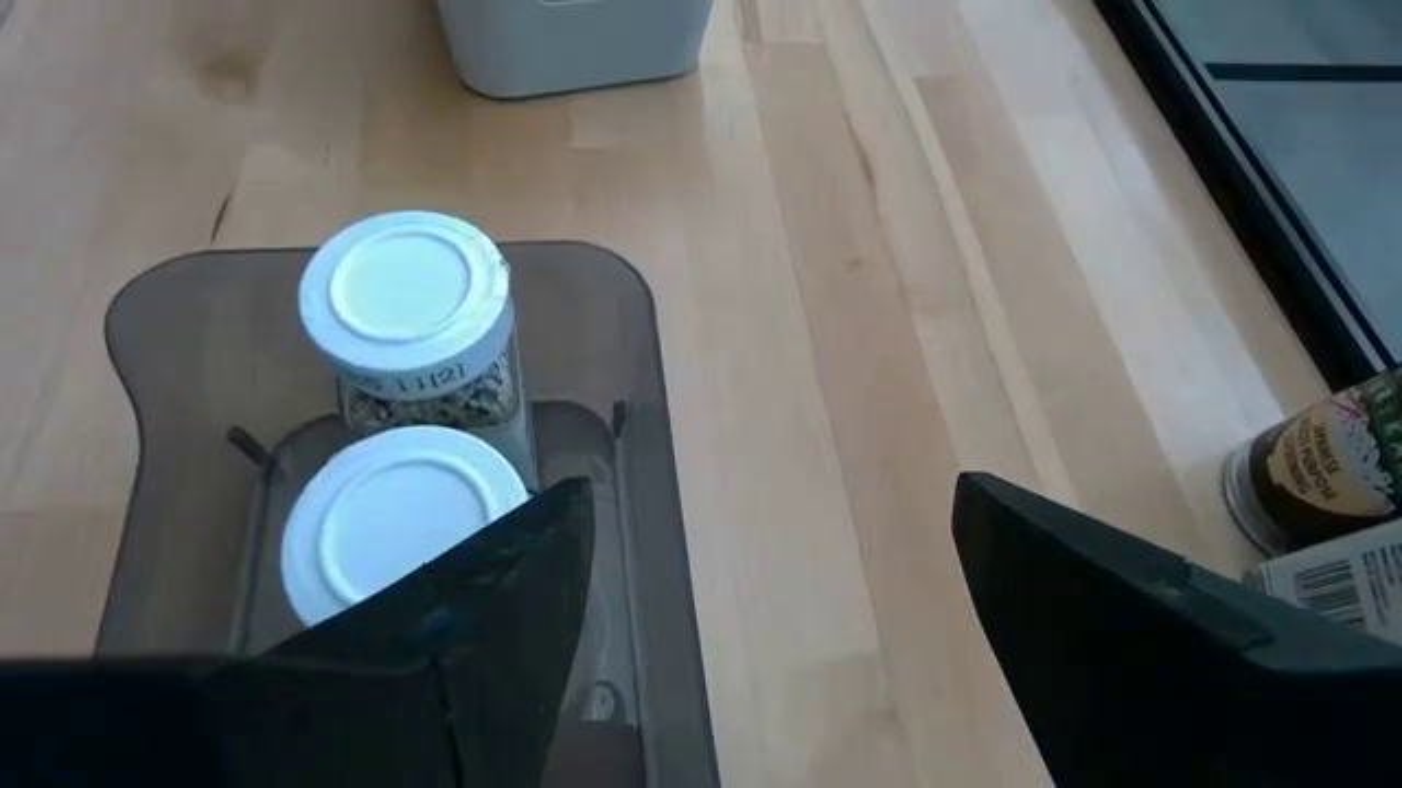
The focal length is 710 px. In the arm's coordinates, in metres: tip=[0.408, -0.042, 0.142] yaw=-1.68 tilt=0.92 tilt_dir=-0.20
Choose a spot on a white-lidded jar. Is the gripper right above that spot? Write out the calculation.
White-lidded jar: at (406, 276)
Spot straight below the gripper: (676, 681)
Error right in the image ≈ -0.072 m
Error up in the image ≈ 0.062 m
Image right, in the arm's axes = (cos(yaw), sin(yaw)) = (cos(-1.68), sin(-1.68)) = (-0.109, -0.994)
Image up, in the arm's axes = (-sin(yaw), cos(yaw)) = (0.994, -0.109)
Move = error right · image right + error up · image up = -0.072 · (-0.109, -0.994) + 0.062 · (0.994, -0.109) = (0.069, 0.065) m
Goal = tip + move = (0.408, -0.042) + (0.069, 0.065) = (0.477, 0.023) m
Length of the move = √(0.069² + 0.065²) = 0.095 m
Lined up (within 0.02 m)? 0.095 ≥ 0.02, so no
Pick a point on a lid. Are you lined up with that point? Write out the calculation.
Lid: at (417, 489)
Spot straight below the gripper: (676, 681)
Error right in the image ≈ -0.061 m
Error up in the image ≈ 0.013 m
Image right, in the arm's axes = (cos(yaw), sin(yaw)) = (cos(-1.68), sin(-1.68)) = (-0.109, -0.994)
Image up, in the arm's axes = (-sin(yaw), cos(yaw)) = (0.994, -0.109)
Move = error right · image right + error up · image up = -0.061 · (-0.109, -0.994) + 0.013 · (0.994, -0.109) = (0.020, 0.059) m
Goal = tip + move = (0.408, -0.042) + (0.020, 0.059) = (0.428, 0.017) m
Length of the move = √(0.020² + 0.059²) = 0.062 m
Lined up (within 0.02 m)? 0.062 ≥ 0.02, so no
